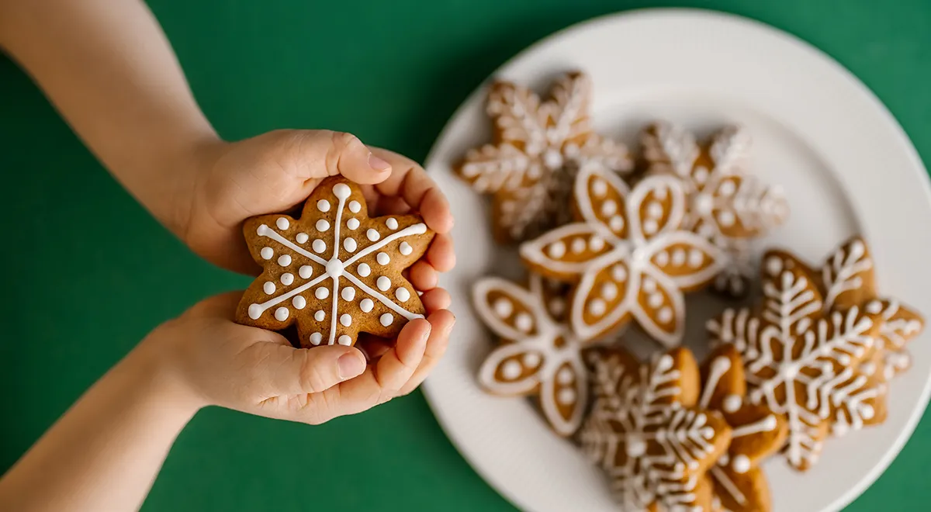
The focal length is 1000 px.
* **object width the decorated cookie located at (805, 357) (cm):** 7.8
